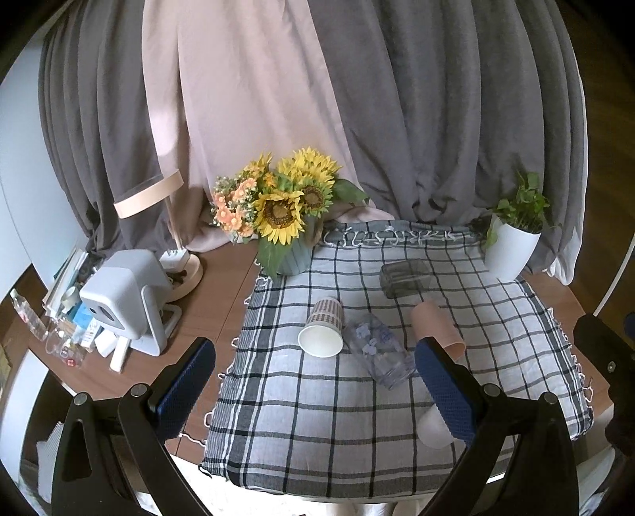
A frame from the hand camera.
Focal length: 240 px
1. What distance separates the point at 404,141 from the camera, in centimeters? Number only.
47.0
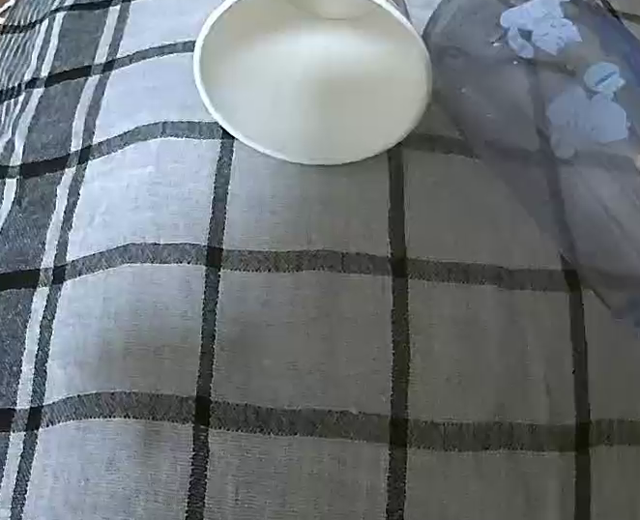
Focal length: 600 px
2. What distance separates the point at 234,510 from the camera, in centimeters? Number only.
15.8
